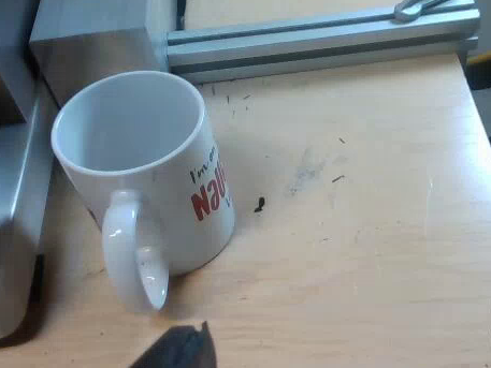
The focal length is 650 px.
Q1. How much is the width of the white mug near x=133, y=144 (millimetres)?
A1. approximately 76 millimetres

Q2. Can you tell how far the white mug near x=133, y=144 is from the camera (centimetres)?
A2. approximately 40.7 centimetres

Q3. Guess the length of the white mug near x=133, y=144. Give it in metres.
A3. approximately 0.120 metres

